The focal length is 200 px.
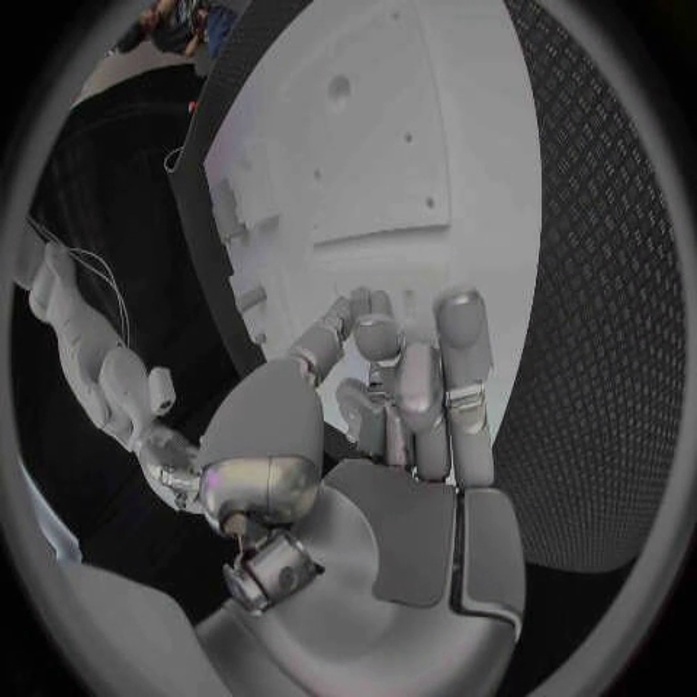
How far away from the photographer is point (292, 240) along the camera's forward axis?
170 mm

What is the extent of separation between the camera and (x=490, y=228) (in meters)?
0.084

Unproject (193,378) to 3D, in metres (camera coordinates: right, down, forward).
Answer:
(-1.077, 0.164, 1.083)

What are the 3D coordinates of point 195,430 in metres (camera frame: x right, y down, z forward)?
(-1.020, 0.430, 1.002)

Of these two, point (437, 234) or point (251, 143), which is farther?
point (251, 143)

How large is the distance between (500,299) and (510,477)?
0.488 feet

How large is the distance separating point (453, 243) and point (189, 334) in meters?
1.395

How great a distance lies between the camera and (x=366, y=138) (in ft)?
0.311

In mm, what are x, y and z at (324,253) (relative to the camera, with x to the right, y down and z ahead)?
(-23, -63, 156)

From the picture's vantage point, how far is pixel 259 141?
13.7 cm

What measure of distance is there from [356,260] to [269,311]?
14.2cm

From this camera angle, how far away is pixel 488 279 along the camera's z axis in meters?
0.095

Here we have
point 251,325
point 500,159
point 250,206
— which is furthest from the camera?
point 251,325

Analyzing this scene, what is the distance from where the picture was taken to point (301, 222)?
0.507 feet

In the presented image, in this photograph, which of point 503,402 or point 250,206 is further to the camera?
point 250,206

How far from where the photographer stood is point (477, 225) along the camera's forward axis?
0.088 meters

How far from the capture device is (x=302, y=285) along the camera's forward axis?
7.39 inches

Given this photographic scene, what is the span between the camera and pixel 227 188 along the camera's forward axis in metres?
0.171

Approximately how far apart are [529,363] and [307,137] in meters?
0.202

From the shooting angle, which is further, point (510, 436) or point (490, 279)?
point (510, 436)

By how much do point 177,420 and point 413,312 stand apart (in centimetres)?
164.4

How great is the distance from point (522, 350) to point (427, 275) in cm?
7.3

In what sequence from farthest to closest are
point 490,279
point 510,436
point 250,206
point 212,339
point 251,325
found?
point 212,339 > point 251,325 > point 250,206 > point 510,436 > point 490,279
